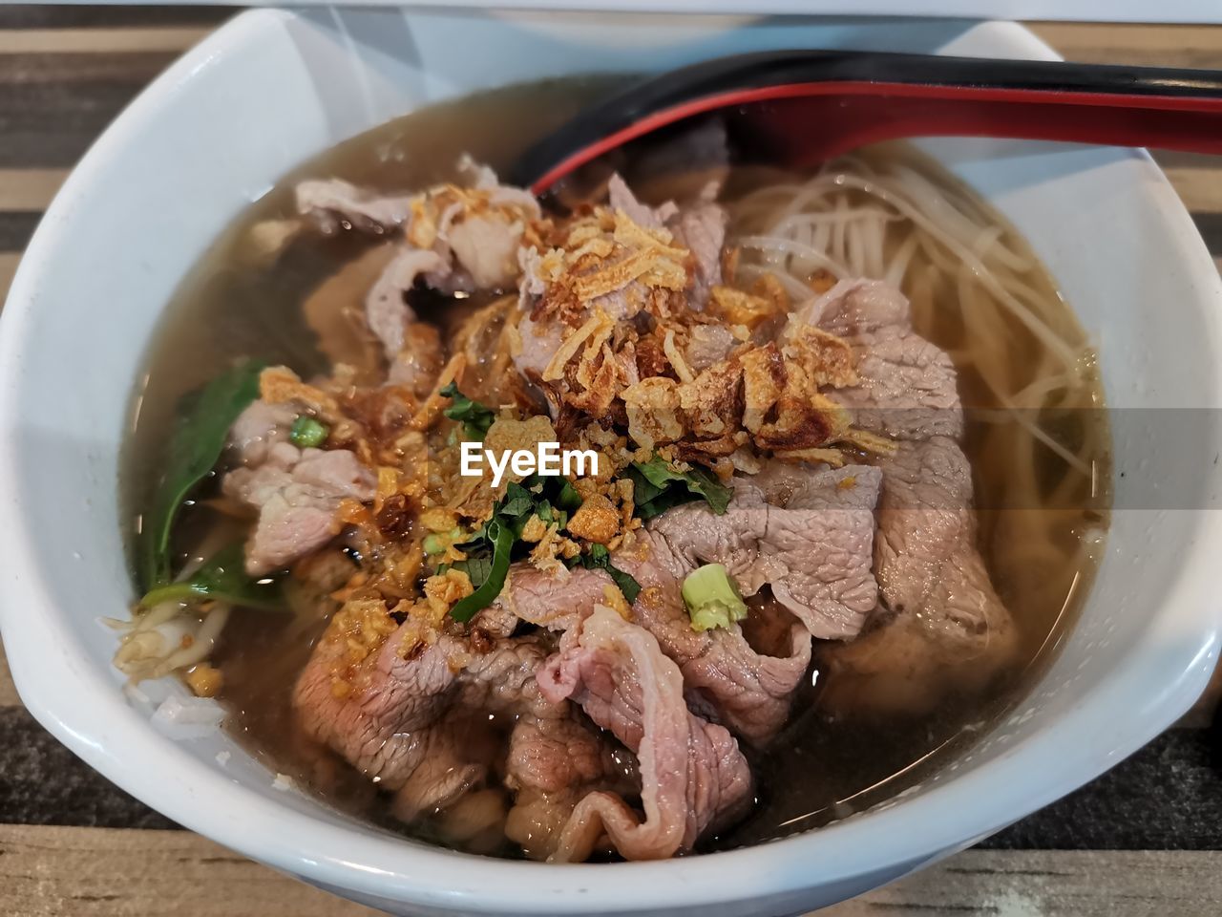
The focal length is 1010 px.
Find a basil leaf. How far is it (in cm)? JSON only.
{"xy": [192, 459], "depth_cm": 16.7}
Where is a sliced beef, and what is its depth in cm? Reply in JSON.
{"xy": [912, 520], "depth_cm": 15.5}
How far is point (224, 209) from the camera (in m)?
0.188
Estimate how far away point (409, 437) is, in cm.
16.5
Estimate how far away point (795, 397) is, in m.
0.152
